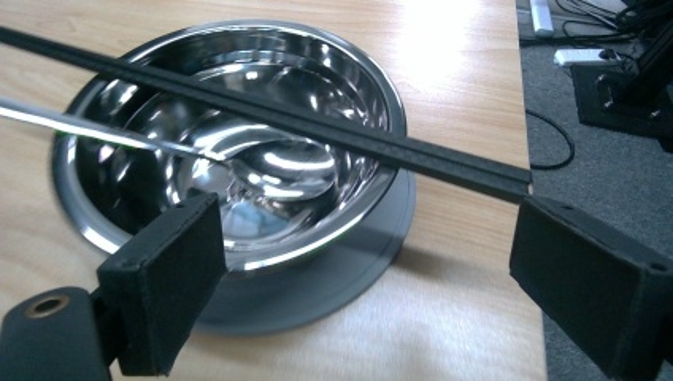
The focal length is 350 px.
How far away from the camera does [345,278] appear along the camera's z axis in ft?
0.492

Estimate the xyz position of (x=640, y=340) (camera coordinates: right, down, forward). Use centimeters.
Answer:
(5.4, 2.7, 6.1)

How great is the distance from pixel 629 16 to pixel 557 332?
51.41 inches

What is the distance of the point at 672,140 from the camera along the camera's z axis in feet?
3.480

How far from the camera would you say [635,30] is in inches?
51.91

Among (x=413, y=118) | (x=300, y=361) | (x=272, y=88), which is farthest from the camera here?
(x=413, y=118)

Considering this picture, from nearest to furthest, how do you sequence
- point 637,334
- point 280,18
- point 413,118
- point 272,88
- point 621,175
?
point 637,334 → point 272,88 → point 413,118 → point 280,18 → point 621,175

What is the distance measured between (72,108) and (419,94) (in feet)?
0.606

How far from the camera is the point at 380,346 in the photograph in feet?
0.453

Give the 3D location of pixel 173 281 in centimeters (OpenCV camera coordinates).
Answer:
(-3.2, 1.8, 6.7)

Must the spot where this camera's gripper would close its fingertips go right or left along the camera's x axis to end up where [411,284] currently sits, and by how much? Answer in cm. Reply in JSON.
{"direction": "right", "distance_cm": 2.5}

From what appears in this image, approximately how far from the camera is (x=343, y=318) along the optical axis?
144 mm

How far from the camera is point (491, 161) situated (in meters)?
0.120

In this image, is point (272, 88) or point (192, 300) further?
point (272, 88)

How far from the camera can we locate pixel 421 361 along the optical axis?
0.135m

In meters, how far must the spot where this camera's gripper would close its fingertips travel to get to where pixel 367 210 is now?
0.004

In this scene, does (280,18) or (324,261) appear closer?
(324,261)

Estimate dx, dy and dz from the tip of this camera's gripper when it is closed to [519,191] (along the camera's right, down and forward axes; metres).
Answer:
(0.052, -0.006, 0.001)

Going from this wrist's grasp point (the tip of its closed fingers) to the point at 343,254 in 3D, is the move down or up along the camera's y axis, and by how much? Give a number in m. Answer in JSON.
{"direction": "down", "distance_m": 0.023}

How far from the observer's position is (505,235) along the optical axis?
167 millimetres

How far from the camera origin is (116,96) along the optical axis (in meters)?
0.150

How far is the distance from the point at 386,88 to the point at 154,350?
12.7cm

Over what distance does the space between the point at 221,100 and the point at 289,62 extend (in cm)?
5.8

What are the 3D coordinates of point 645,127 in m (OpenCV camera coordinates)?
(0.973, -0.195, 1.077)

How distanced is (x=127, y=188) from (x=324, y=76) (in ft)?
0.345

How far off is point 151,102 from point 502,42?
24.5 centimetres

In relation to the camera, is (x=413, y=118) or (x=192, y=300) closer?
(x=192, y=300)
